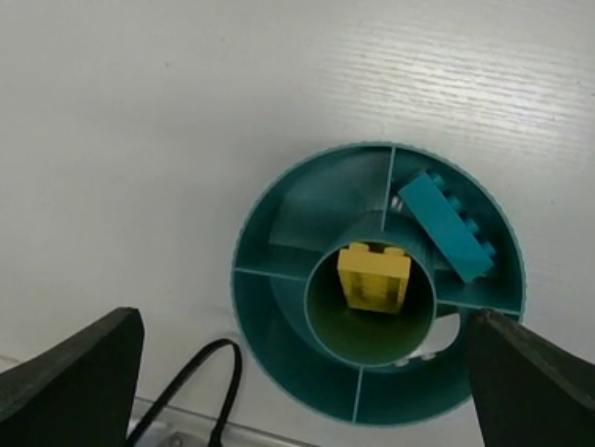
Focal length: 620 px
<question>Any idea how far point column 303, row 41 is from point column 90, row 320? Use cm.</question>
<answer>24.7 centimeters</answer>
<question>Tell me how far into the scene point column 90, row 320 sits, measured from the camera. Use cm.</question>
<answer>45.1 centimeters</answer>
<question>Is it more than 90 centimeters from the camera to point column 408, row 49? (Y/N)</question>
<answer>N</answer>
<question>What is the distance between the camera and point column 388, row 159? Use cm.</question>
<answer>37.0 centimeters</answer>
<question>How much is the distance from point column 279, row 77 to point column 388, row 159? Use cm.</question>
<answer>9.0 centimeters</answer>
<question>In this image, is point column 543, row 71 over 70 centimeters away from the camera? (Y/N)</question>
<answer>N</answer>
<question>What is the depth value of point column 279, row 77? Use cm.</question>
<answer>39.8 centimeters</answer>
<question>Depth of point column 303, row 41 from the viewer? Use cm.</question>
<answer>39.1 centimeters</answer>
